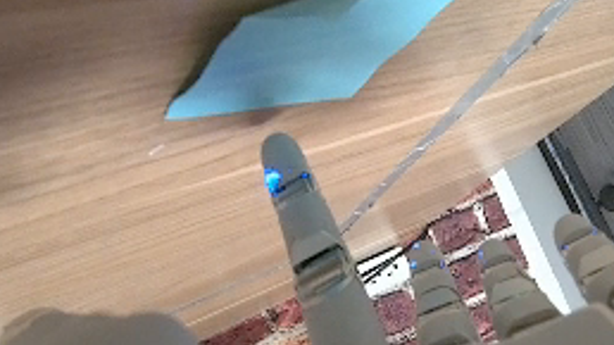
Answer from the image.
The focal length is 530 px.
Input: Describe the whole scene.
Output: A grey robotic hand with small blue lights on its fingers is held over a wood-grain surface, with one finger pointing towards a light blue piece of paper. A clear strip or edge runs diagonally across the surface. Red brick with pale mortar, a white strip and a dark object can be seen towards the lower right.
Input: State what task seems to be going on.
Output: The robotic hand seems to be reaching for or touching the light blue paper.
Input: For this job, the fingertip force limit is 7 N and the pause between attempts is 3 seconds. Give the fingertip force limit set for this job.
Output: 7 N
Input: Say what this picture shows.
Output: A grey robotic hand reaches over a wood-grain surface towards a piece of light blue paper, with red brick visible below.
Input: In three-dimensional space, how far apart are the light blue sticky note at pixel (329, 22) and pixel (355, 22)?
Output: 1.0 centimeters
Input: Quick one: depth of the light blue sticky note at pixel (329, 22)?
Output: 15.0 centimeters
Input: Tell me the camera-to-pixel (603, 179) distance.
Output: 165.4 centimeters
